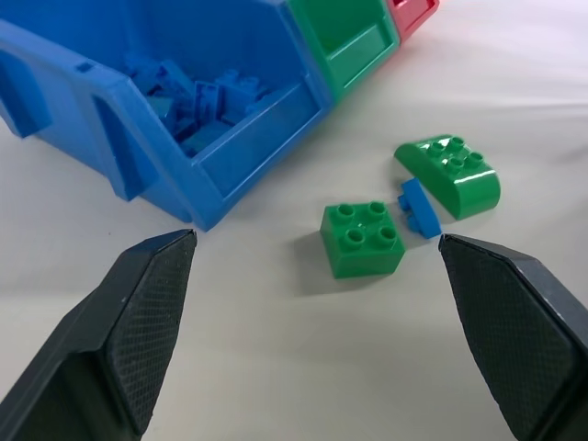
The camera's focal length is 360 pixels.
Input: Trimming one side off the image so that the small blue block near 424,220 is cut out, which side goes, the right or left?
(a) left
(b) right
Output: b
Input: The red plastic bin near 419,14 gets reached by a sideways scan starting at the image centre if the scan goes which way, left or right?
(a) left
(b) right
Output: b
